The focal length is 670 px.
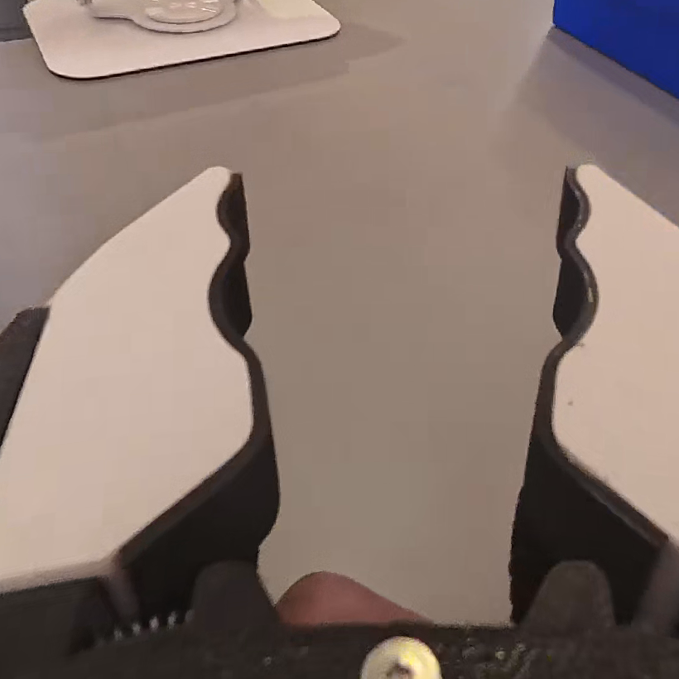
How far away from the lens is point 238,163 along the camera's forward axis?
39.1 centimetres

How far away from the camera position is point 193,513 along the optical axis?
0.234 feet

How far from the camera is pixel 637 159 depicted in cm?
39.5

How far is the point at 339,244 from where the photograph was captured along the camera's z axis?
13.44 inches

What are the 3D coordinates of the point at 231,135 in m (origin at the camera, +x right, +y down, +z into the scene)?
(-0.067, -0.132, 0.412)

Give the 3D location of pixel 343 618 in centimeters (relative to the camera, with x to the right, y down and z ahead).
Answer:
(0.3, 7.6, 21.0)

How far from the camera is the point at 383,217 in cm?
35.5

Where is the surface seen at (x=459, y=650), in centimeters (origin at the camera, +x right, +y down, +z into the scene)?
(1.0, 2.3, 5.5)

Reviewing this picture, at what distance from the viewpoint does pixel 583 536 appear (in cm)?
7.3

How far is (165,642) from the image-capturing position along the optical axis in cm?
5.8

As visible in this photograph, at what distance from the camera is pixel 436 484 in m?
0.25

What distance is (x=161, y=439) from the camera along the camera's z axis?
7.7 centimetres
